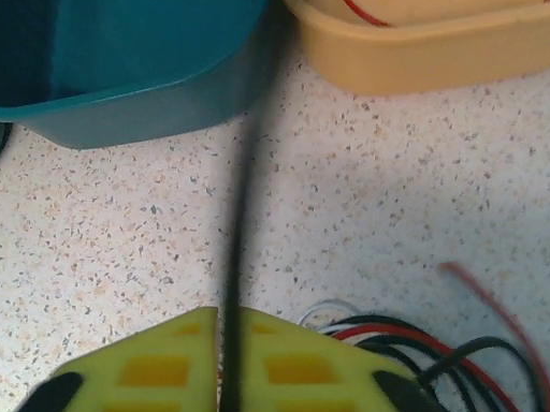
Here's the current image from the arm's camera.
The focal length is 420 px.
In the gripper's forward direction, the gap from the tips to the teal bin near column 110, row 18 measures 23.0 centimeters.
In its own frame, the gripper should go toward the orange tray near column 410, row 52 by 7.2 centimeters to the right and 4.3 centimeters up.
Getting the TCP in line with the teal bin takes 7.6 centimeters to the left and 4.1 centimeters up.
